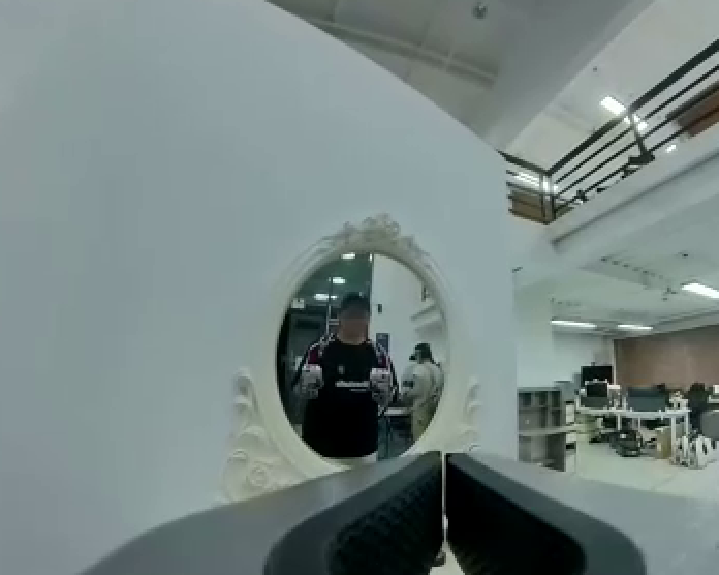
Question: From where this photo was taken, how far away is pixel [529, 185]? Answer in metres. Roughly is fine.
Answer: Looks like 3.2 m.

Question: Give me the range from the camera to pixel [211, 427]. Answer in metres. Roughly is fine.
Answer: Roughly 0.7 m from the viewpoint.

Question: distance from camera to pixel [678, 212]? Answer in metres. Roughly is fine.
Answer: I'd say 1.6 m.

Question: Distance of pixel [550, 40] from the lens? Answer in metres. Roughly is fine.
Answer: Somewhere near 2.9 m.

Question: From where this photo was taken, how far away is pixel [341, 307]? Answer in metres. Roughly is fine.
Answer: Somewhere near 0.8 m.

Question: Next, the distance between pixel [631, 286] and pixel [560, 71]. Answer in metres. Roughly is fine.
Answer: That's roughly 3.0 m.

